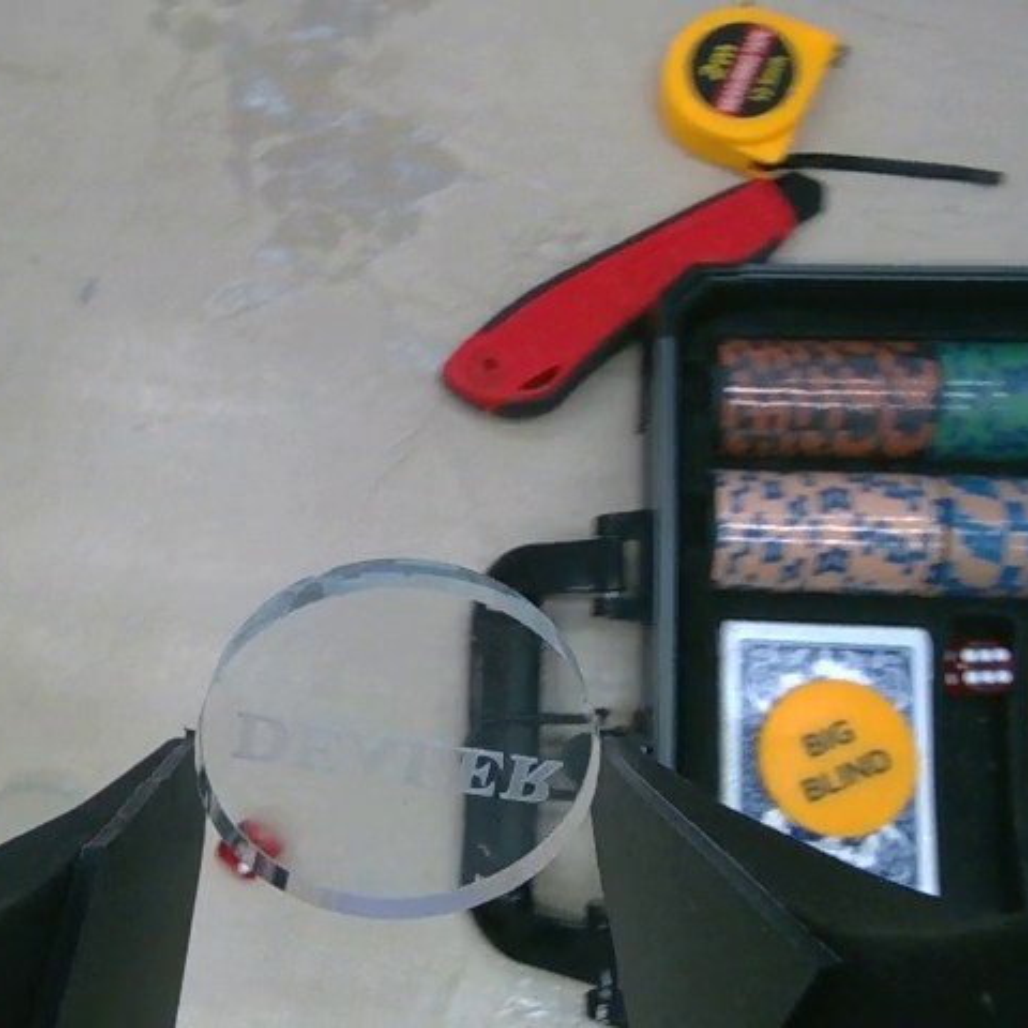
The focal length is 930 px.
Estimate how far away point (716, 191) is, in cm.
35.9
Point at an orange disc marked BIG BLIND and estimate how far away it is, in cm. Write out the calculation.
Pixel: (838, 748)
Endpoints: (759, 758), (915, 758)
Apparent span = 915 - 759 = 156 px
Real span ≈ 4.8 cm
Distance = focal length * real span / apparent span = 930 * 4.8 / 156 = 28.6 cm
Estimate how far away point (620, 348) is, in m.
0.34
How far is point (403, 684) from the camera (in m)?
0.13
